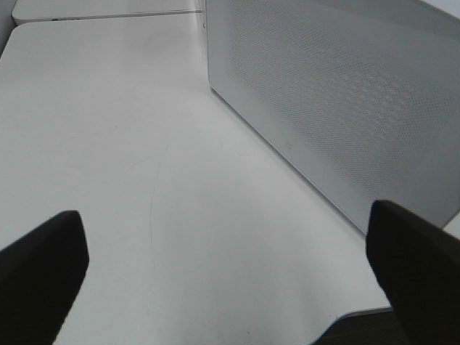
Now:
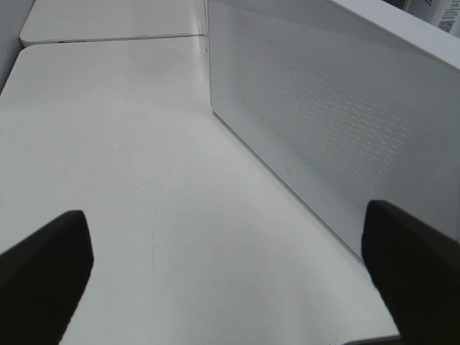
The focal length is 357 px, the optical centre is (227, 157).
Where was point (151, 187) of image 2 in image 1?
[149, 164]
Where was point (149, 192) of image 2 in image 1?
[148, 168]
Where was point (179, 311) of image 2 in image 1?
[179, 285]
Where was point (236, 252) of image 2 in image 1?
[236, 227]
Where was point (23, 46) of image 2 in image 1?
[16, 24]
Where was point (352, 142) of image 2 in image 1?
[354, 112]
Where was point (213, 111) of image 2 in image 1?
[211, 88]
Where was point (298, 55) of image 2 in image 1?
[299, 23]
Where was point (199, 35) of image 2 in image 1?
[197, 11]
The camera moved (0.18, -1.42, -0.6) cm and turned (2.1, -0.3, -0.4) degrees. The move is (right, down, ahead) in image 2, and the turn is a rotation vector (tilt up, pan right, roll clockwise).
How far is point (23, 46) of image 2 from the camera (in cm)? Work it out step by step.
Match in image 1: (16, 24)
Lens distortion: small
With the camera's turn undone = (16, 24) rotated by (-2.1, 0.3, 0.4) degrees = (22, 38)
Disparity in y = 38 - 46 = -8 px, too small to triangulate
Estimated depth ~ 71.0 cm
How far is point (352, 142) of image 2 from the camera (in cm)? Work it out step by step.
Match in image 1: (354, 112)
Lens distortion: small
With the camera's turn undone = (354, 112) rotated by (-2.1, 0.3, 0.4) degrees = (356, 126)
Disparity in y = 126 - 142 = -16 px
Pixels from centre = 126 - 157 = -31 px
Depth = (focal length * move down - pixels from centre * move ahead) / disparity = (357 * (-1.42) - (-31) * (-0.6)) / (-16) = (-506.94 - 18.6) / (-16) = -525.54 / (-16) = 32.8 cm
